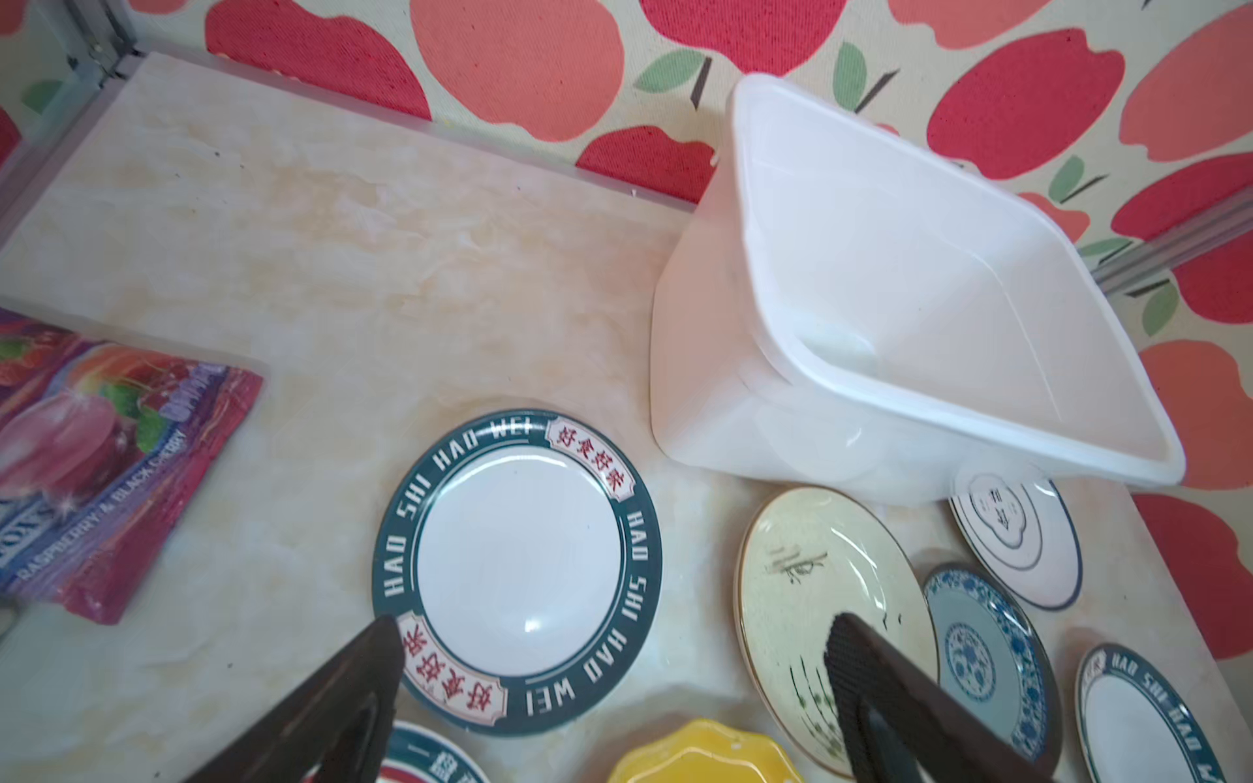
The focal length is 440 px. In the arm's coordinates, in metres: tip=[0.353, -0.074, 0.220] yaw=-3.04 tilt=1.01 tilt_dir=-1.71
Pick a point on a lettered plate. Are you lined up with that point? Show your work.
Lettered plate: pixel (519, 539)
Where the gripper would land if it went straight down: (502, 635)
Gap right in the image ≈ 0.005 m
Gap up in the image ≈ 0.053 m
Image right, in the arm's axes = (cos(yaw), sin(yaw)) = (cos(-3.04), sin(-3.04)) = (-0.995, -0.101)
Image up, in the arm's axes = (-sin(yaw), cos(yaw)) = (0.101, -0.995)
Move = gap right * image right + gap up * image up = 0.005 * (-0.995, -0.101) + 0.053 * (0.101, -0.995) = (0.000, -0.053) m
Target = tip + move = (0.353, -0.074) + (0.000, -0.053) = (0.353, -0.127) m
Length of the move = sqrt(0.000^2 + (-0.053)^2) = 0.053 m
Lined up (within 0.02 m)? 0.053 >= 0.02, so no
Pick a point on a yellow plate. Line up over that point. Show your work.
Yellow plate: pixel (707, 752)
Where the gripper would land if it went straight down: (502, 635)
Gap right in the image ≈ 0.127 m
Gap up in the image ≈ -0.059 m
Image right, in the arm's axes = (cos(yaw), sin(yaw)) = (cos(-3.04), sin(-3.04)) = (-0.995, -0.101)
Image up, in the arm's axes = (-sin(yaw), cos(yaw)) = (0.101, -0.995)
Move = gap right * image right + gap up * image up = 0.127 * (-0.995, -0.101) + (-0.059) * (0.101, -0.995) = (-0.132, 0.046) m
Target = tip + move = (0.353, -0.074) + (-0.132, 0.046) = (0.221, -0.028) m
Length of the move = sqrt((-0.132)^2 + 0.046^2) = 0.140 m
Lined up before the move (within 0.02 m)? 0.140 >= 0.02, so no
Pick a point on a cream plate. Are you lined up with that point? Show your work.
Cream plate: pixel (824, 564)
Where the gripper would land if it went straight down: (502, 635)
Gap right in the image ≈ 0.251 m
Gap up in the image ≈ 0.047 m
Image right, in the arm's axes = (cos(yaw), sin(yaw)) = (cos(-3.04), sin(-3.04)) = (-0.995, -0.101)
Image up, in the arm's axes = (-sin(yaw), cos(yaw)) = (0.101, -0.995)
Move = gap right * image right + gap up * image up = 0.251 * (-0.995, -0.101) + 0.047 * (0.101, -0.995) = (-0.245, -0.072) m
Target = tip + move = (0.353, -0.074) + (-0.245, -0.072) = (0.108, -0.146) m
Length of the move = sqrt((-0.245)^2 + (-0.072)^2) = 0.255 m
Lined up (within 0.02 m)? 0.255 >= 0.02, so no
